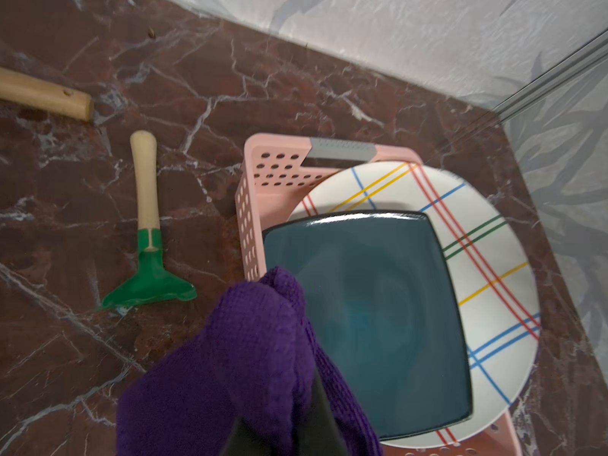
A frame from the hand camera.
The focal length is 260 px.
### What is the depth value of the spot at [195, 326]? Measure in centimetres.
Maybe 22.0 centimetres.

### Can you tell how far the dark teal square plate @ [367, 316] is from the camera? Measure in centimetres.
Approximately 23.2 centimetres.

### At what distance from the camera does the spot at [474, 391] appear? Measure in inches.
Its depth is about 9.8 inches.

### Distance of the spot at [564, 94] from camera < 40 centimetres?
No.

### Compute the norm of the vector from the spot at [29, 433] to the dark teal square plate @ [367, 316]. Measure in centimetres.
Approximately 25.7 centimetres.

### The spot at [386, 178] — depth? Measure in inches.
Roughly 11.3 inches from the viewpoint.

